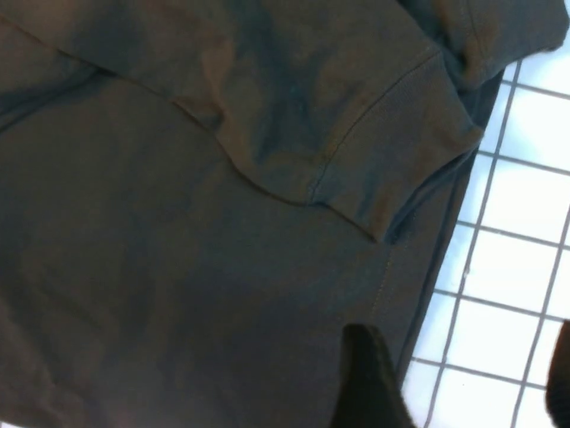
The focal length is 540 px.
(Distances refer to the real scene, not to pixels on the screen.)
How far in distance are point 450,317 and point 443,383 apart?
38 mm

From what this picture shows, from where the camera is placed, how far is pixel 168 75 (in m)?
0.29

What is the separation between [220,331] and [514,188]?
0.18 meters

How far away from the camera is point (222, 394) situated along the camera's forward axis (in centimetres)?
30.4

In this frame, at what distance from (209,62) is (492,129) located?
158 mm

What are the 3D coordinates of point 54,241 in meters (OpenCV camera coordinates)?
(-0.129, 0.016, 0.300)

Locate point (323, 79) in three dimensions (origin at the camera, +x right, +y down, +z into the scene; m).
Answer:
(0.021, -0.073, 0.294)

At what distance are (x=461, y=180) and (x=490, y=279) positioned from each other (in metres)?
0.06

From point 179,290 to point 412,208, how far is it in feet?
0.45

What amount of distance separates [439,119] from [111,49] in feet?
0.60

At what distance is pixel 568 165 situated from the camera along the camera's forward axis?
0.978 ft

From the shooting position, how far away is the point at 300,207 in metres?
0.30

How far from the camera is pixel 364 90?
294 millimetres

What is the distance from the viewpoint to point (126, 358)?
0.996 feet

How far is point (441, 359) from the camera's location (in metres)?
0.30

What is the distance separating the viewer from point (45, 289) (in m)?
0.30

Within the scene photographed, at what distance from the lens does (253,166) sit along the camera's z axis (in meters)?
0.30

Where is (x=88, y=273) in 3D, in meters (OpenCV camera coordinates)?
(-0.111, 0.034, 0.301)
